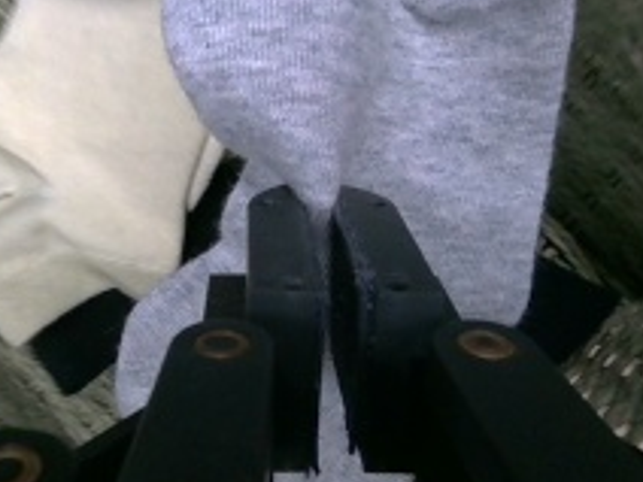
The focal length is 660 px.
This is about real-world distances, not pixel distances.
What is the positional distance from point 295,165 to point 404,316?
0.139 feet

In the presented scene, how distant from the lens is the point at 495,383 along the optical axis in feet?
0.225

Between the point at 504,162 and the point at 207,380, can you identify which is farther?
the point at 504,162

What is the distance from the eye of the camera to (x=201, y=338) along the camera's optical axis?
74 millimetres

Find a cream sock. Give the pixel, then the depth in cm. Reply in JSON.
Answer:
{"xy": [74, 177], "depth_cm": 17.7}

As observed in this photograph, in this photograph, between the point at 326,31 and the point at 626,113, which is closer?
the point at 326,31

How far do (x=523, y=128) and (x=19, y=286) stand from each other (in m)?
0.141

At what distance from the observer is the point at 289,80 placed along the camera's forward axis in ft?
0.363

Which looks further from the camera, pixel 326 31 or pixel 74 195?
pixel 74 195

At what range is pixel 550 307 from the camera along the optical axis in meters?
0.191

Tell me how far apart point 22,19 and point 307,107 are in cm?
11.9

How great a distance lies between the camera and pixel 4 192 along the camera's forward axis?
0.194 meters

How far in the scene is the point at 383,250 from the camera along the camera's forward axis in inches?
3.55

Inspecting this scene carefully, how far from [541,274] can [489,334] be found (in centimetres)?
11.9

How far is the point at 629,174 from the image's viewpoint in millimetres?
216

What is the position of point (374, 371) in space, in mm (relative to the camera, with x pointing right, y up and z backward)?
(6, -16, -81)

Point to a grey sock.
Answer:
[374, 34]

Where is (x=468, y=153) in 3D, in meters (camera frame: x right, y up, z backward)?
(0.033, 0.020, -0.151)

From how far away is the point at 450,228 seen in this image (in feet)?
0.508
